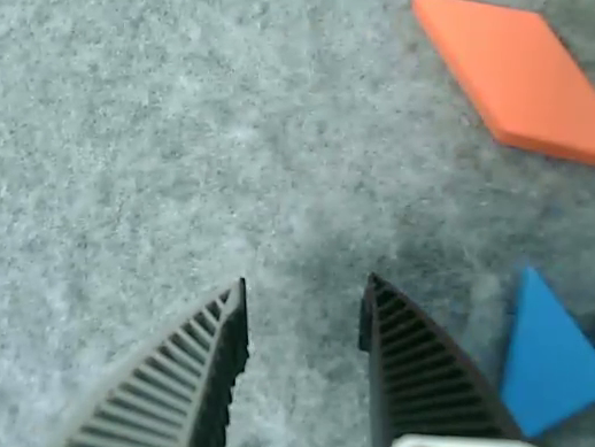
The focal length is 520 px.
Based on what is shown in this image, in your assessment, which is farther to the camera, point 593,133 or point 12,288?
point 12,288

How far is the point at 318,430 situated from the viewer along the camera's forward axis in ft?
0.467

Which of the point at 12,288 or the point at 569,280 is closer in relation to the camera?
the point at 569,280

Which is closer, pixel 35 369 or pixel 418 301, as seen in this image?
pixel 418 301

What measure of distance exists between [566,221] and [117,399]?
0.384 feet

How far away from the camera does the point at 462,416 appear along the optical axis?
0.085 metres

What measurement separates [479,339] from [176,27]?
0.136 meters

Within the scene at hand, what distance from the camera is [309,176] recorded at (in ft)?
0.513

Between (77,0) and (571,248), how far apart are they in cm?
18.0

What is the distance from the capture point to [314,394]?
14.4 cm

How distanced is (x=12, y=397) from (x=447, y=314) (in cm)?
13.9

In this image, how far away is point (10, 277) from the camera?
17.5cm

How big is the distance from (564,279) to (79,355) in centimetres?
14.4

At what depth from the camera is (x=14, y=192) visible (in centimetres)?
18.1

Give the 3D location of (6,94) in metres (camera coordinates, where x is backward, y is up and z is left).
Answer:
(-0.188, 0.046, 0.104)

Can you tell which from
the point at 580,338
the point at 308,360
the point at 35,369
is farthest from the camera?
the point at 35,369

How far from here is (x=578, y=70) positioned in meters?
0.135

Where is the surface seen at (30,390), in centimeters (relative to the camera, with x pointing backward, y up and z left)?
(-16.6, -5.3, 8.6)

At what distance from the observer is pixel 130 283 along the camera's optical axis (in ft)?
0.540

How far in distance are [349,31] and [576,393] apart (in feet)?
0.385

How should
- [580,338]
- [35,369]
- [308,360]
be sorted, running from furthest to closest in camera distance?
1. [35,369]
2. [308,360]
3. [580,338]

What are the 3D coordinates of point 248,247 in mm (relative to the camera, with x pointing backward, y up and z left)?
(-157, -7, 15)

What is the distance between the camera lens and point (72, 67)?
18.3cm
